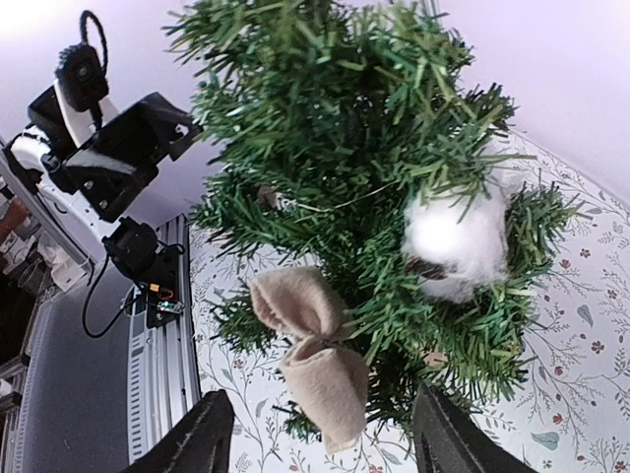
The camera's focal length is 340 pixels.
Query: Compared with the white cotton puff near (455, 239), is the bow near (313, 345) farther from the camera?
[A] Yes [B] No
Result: A
